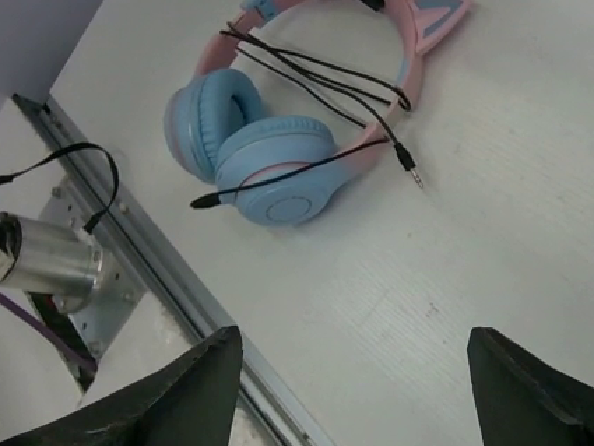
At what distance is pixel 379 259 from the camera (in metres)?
0.378

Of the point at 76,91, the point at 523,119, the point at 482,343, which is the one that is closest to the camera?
the point at 482,343

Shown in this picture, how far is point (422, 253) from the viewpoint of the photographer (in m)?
0.359

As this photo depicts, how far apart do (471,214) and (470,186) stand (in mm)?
19

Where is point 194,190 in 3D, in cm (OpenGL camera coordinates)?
(-8.9, 2.8, -50.6)

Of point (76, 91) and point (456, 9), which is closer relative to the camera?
point (456, 9)

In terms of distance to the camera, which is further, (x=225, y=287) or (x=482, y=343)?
(x=225, y=287)

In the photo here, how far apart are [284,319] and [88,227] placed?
0.243 meters

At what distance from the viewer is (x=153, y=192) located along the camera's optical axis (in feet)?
1.771

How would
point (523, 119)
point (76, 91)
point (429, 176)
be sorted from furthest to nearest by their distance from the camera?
point (76, 91) > point (429, 176) > point (523, 119)

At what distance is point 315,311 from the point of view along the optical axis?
399 millimetres

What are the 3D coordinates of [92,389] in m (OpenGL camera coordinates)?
(-0.186, -0.153, -0.519)

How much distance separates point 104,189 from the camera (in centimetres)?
58.6

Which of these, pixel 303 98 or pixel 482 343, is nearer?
pixel 482 343

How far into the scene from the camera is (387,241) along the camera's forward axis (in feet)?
1.238

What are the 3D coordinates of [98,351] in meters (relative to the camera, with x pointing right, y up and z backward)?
(-0.181, -0.119, -0.522)

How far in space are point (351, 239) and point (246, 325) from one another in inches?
4.35

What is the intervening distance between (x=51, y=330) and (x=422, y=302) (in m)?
0.372

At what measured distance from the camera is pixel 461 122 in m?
0.366

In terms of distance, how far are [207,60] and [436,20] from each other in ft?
0.624

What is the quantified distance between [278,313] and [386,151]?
145 mm

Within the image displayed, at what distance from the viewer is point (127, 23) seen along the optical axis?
2.085 feet

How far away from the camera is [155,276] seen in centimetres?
50.8
